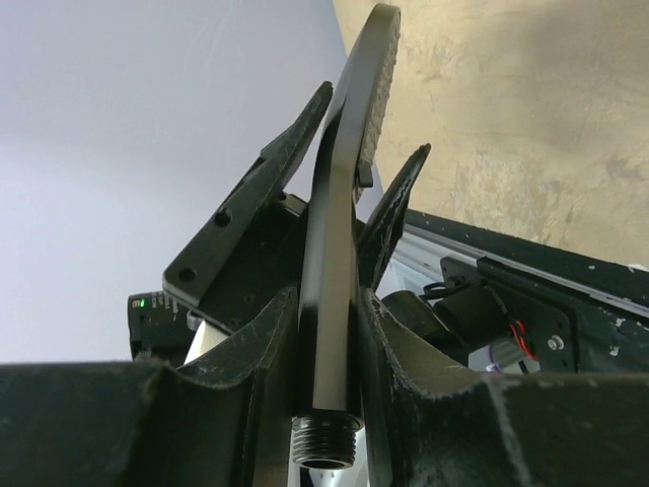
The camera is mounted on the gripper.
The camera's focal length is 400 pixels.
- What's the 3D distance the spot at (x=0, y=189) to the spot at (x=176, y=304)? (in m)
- Roughly 0.442 m in a straight line.
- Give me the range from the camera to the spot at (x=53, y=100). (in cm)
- Looks like 51.5 cm.
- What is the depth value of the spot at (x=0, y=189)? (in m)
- Maybe 0.524 m.
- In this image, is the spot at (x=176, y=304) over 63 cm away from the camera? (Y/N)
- N
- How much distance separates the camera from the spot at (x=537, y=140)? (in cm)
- Estimated at 30.7 cm.
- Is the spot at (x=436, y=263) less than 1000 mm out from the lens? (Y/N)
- Y
